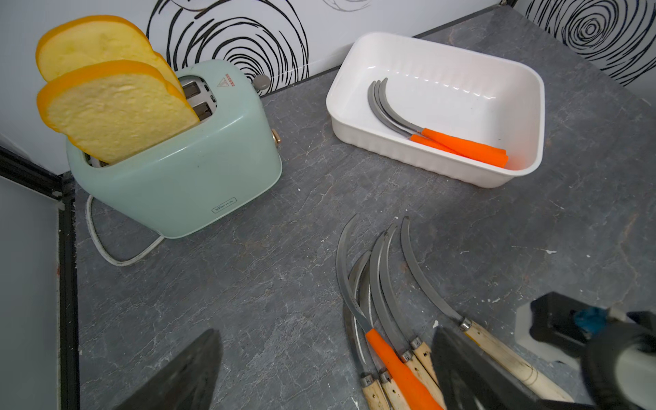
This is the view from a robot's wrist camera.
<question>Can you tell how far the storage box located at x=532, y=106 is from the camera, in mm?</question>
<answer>403 mm.</answer>
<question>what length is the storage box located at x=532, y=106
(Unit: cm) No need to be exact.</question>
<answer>35 cm.</answer>
